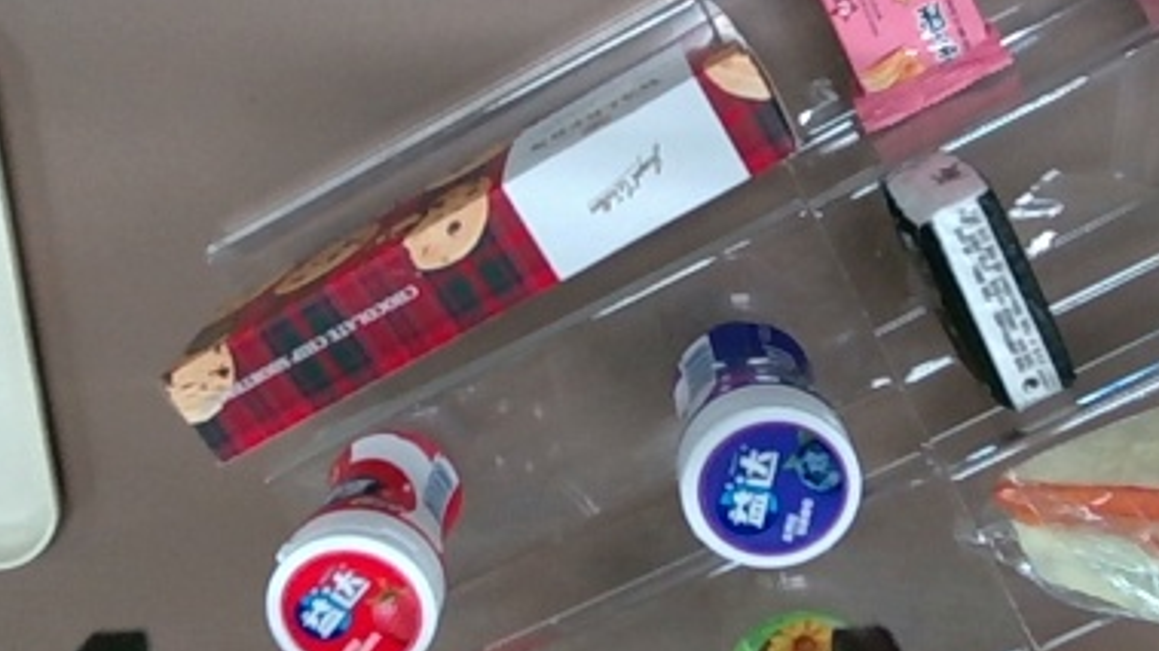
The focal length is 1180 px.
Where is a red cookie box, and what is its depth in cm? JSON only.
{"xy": [689, 126], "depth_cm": 38.9}
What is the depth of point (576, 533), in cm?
52.0
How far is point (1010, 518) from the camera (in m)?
0.37
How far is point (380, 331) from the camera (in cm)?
41.2
